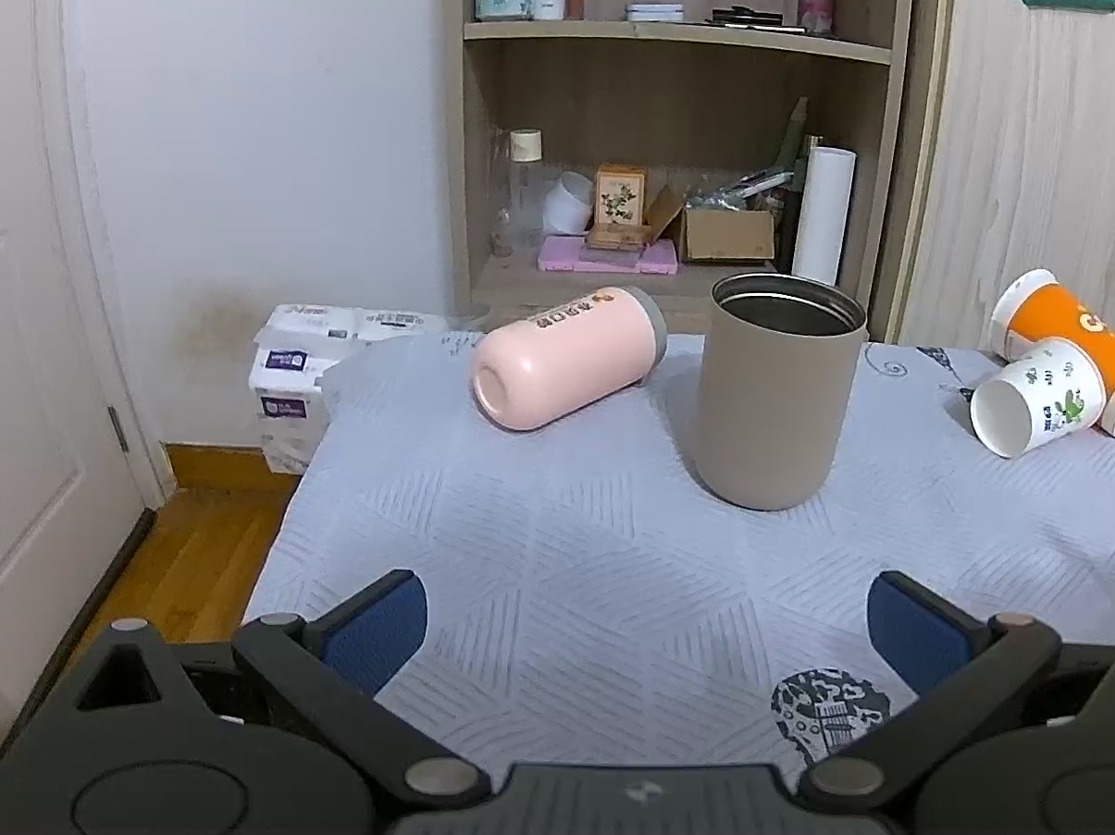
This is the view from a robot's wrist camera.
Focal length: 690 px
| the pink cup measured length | 4.8 in. |
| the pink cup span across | 2.3 in. |
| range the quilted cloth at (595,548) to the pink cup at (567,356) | 4.5 in. |
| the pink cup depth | 14.7 in. |
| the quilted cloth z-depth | 12.3 in. |
